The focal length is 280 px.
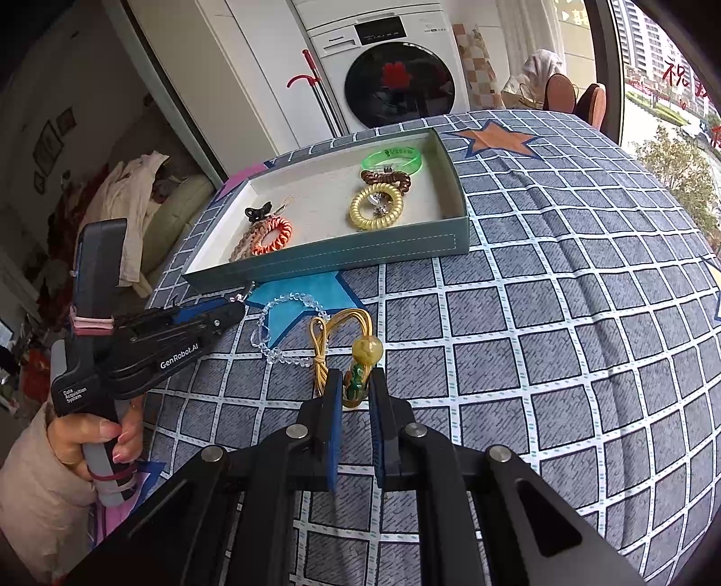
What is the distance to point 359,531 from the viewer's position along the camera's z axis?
0.376ft

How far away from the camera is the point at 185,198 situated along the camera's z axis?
92.1 cm

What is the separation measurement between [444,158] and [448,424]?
257mm

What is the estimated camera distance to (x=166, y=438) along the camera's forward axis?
0.614 ft

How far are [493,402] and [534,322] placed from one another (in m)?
0.061

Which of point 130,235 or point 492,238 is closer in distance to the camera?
point 492,238

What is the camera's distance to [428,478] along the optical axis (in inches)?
2.29

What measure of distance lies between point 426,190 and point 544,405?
22.9cm

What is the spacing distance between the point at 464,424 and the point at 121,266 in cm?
122.7

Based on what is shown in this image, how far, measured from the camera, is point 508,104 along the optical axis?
2.257 feet

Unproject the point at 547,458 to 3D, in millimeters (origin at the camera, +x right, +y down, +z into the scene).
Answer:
(104, 80, 104)

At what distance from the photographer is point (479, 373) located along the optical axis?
0.483 feet

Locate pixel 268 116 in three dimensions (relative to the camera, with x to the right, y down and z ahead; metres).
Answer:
(-0.350, -0.795, 0.917)

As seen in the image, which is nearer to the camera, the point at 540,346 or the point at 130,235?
the point at 540,346

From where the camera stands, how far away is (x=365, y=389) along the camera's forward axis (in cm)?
12.8

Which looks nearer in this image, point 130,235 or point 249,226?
point 249,226

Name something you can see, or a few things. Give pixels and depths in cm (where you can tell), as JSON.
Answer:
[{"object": "gold cord bracelet", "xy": [345, 331]}, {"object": "checked cloth", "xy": [563, 338], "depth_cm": 13.8}]

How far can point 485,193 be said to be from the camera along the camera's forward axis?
23.8cm
